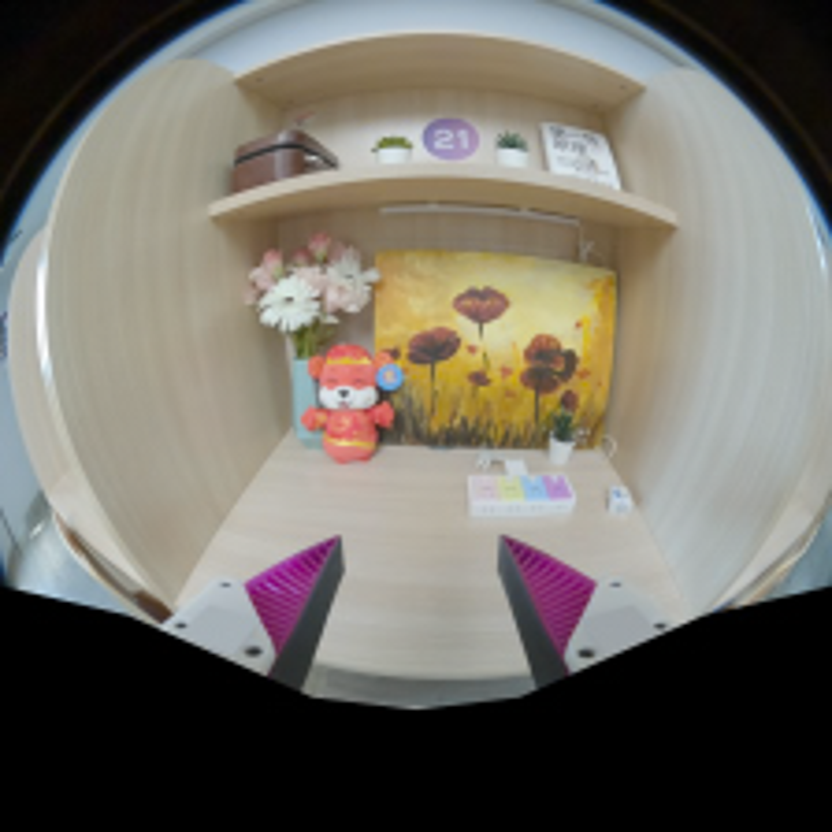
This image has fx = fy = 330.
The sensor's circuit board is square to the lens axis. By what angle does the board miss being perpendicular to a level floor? 28 deg.
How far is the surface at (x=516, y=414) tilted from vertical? 11 deg.
